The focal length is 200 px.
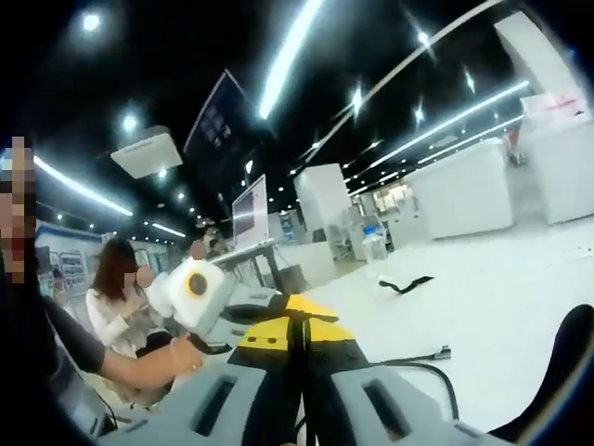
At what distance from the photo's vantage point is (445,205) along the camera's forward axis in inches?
22.12

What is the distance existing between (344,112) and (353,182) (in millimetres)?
2377

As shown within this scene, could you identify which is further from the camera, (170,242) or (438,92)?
(170,242)

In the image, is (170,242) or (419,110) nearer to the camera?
(419,110)

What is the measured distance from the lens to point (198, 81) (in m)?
1.642

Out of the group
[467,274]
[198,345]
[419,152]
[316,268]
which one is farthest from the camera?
[419,152]

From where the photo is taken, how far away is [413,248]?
674 millimetres

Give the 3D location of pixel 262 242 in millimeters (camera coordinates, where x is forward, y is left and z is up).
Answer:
(660, 149, -63)

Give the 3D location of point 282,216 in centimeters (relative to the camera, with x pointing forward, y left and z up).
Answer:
(566.8, 66.7, 21.9)

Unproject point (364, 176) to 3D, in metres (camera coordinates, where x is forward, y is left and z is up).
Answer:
(5.180, -1.624, 1.318)

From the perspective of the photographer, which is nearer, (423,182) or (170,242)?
(423,182)

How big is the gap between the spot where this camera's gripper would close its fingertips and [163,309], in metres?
0.166

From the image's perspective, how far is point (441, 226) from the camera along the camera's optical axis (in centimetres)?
60.5

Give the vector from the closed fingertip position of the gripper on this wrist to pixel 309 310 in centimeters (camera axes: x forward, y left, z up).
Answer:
(3.2, 0.8, -2.1)

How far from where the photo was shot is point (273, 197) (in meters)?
5.579

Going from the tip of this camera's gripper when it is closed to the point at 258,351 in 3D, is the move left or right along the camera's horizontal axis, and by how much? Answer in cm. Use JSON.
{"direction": "left", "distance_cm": 3.1}

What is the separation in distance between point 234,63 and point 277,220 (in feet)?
14.357

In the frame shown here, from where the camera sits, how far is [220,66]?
1.580 meters

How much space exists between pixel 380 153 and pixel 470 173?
16.241 ft

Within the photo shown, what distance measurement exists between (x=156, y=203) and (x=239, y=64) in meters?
4.062

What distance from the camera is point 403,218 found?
2.738 m

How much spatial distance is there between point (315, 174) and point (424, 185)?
15.333 ft

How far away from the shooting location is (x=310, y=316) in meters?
0.156

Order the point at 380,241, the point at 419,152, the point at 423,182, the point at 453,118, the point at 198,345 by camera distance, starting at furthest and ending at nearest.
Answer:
the point at 419,152
the point at 453,118
the point at 423,182
the point at 380,241
the point at 198,345

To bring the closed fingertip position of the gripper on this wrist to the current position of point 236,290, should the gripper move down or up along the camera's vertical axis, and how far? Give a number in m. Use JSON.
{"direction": "down", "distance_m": 0.022}

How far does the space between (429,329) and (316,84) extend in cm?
314.9

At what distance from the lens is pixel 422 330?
207 millimetres
